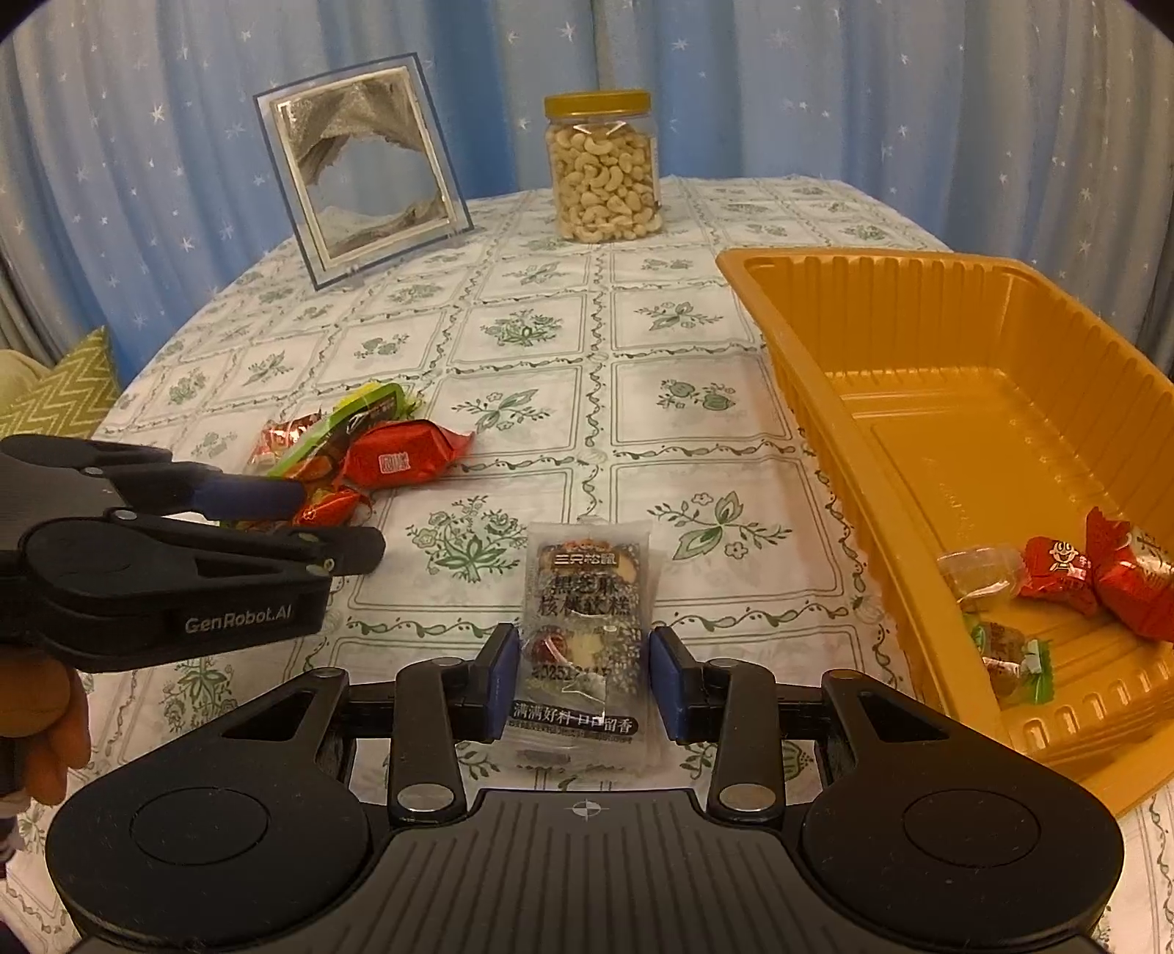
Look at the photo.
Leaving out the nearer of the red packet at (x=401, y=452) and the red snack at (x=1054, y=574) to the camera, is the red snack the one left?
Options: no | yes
no

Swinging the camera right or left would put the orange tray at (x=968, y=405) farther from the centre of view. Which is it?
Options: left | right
left

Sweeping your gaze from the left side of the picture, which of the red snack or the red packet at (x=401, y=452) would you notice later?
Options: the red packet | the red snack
the red snack

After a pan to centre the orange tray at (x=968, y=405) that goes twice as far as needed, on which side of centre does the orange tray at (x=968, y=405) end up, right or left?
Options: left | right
left

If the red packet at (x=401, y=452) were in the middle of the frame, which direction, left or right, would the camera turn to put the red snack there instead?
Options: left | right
right

